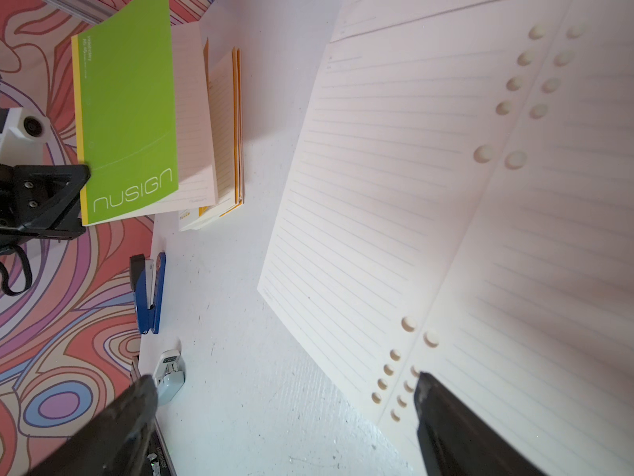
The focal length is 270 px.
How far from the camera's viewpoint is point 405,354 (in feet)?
0.525

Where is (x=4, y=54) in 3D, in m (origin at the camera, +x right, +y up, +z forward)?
(-0.596, 0.327, 0.444)

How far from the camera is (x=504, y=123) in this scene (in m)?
0.137

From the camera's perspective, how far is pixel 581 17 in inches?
4.81

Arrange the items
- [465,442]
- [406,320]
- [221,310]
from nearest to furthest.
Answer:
[465,442], [406,320], [221,310]

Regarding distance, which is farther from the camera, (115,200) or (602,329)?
(115,200)

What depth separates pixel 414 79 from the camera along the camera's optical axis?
0.560 ft

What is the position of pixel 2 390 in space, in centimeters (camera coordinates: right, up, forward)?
(-64.7, -29.4, 47.9)

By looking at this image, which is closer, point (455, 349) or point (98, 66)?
point (455, 349)

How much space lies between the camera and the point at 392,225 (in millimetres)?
172

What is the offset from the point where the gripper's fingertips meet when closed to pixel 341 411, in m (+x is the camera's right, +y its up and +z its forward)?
(0.026, -0.062, 0.094)

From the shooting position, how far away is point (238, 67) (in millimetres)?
346

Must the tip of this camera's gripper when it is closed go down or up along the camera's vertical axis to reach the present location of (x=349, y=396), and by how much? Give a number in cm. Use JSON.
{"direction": "down", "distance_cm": 5.0}

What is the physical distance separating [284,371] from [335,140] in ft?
0.616

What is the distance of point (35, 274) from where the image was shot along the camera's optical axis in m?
0.503

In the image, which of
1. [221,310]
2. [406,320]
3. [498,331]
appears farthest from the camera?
[221,310]

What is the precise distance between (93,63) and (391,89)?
0.320 meters

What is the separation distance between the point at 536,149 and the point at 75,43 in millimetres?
435

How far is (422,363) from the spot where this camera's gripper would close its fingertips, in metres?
0.090

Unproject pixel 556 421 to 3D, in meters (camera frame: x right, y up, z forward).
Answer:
(0.095, -0.068, 0.117)

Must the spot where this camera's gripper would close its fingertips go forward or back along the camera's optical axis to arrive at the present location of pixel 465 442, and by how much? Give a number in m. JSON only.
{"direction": "back", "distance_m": 0.022}

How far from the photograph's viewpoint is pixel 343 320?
192mm

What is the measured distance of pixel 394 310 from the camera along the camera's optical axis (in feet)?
0.545

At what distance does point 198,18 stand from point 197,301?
0.526m

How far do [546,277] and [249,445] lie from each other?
277 millimetres

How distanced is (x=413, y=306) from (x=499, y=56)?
0.412 ft

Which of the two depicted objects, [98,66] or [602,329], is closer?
[602,329]
